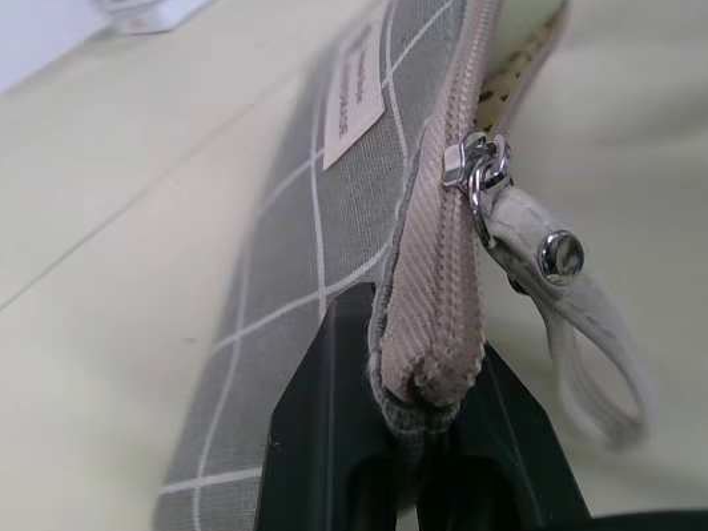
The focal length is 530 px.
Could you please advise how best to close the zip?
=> Hold the fabric steady and pull the tab gently.
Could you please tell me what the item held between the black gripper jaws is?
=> It is a grey fabric pouch with white checked lines and a zip.
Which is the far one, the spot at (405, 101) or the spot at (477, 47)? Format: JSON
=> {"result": "spot at (405, 101)"}
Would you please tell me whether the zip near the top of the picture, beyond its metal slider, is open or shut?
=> It is open.
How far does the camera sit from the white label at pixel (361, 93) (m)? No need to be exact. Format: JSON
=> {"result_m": 0.15}
